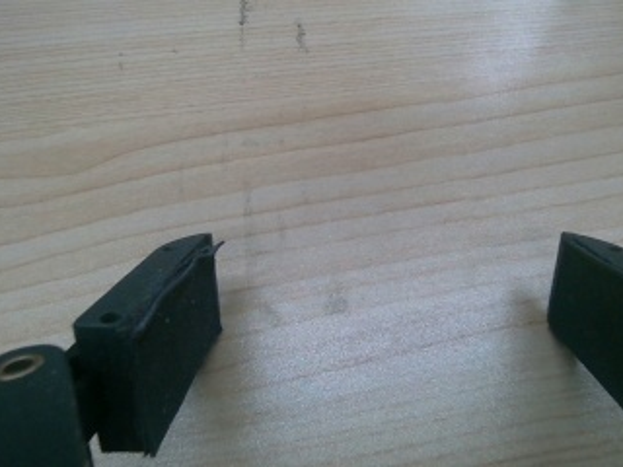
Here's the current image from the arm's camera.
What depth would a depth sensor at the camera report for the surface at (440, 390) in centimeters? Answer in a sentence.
Measured from the camera, the surface at (440, 390) is 9.8 centimetres away.
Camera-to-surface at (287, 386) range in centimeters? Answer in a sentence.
Relative to the camera, the surface at (287, 386) sits at a depth of 10.1 centimetres.
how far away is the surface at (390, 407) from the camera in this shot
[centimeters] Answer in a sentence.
The depth of the surface at (390, 407) is 9.7 centimetres.
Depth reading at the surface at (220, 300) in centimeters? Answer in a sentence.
Looking through the camera, the surface at (220, 300) is about 11.2 centimetres away.
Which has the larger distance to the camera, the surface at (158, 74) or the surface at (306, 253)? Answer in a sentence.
Of the surface at (158, 74) and the surface at (306, 253), the one farther from the camera is the surface at (158, 74).
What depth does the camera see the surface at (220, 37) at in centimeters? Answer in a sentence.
The picture puts the surface at (220, 37) at a depth of 15.7 centimetres.
